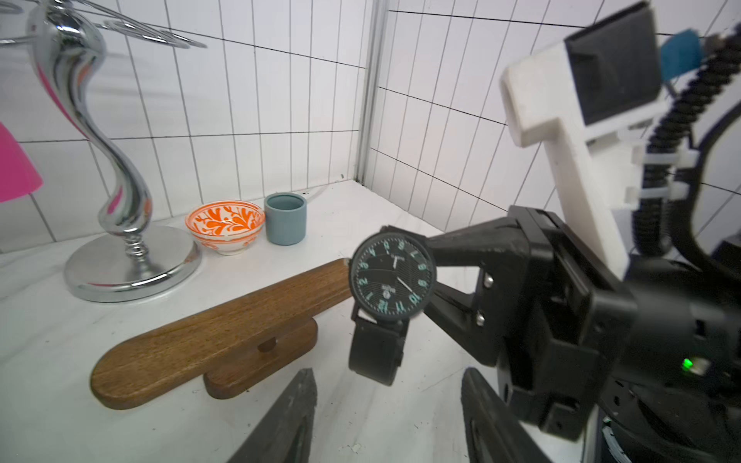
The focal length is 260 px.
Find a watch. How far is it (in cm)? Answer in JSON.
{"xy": [393, 276], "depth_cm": 11.2}
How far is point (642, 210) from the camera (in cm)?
11.0
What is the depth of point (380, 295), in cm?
11.2
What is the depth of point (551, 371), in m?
0.097
